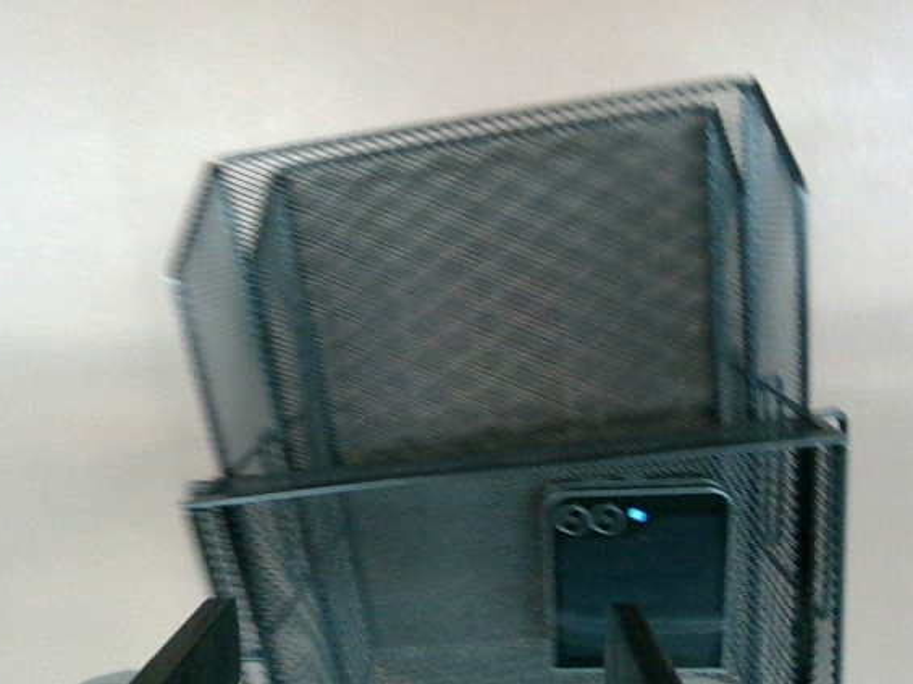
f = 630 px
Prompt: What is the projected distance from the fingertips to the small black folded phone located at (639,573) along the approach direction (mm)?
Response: Looks like 84 millimetres.

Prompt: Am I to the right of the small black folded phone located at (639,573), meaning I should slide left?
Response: no

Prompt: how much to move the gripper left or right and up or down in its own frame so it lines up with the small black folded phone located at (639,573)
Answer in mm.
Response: The gripper should go 80 millimetres to the right and 24 millimetres down.

